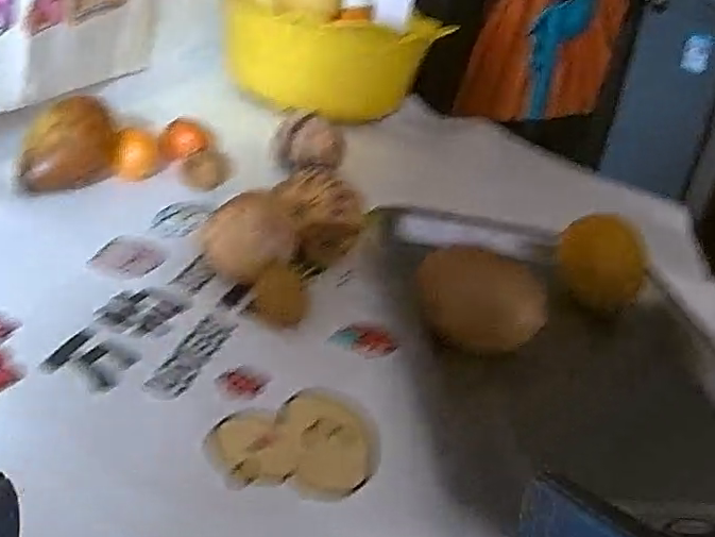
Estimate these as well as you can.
1. open gripper how much for the brown oval fruit at (483,302)?
a: 6.5 cm b: 2.8 cm c: 4.2 cm
a
2. Can you tell how far the yellow bowl at (347,71) is from the camera?
a: 62.2 cm b: 112.0 cm
a
3. distance camera the brown oval fruit at (483,302)
a: 71.1 cm b: 35.6 cm c: 50.3 cm d: 100.4 cm
b
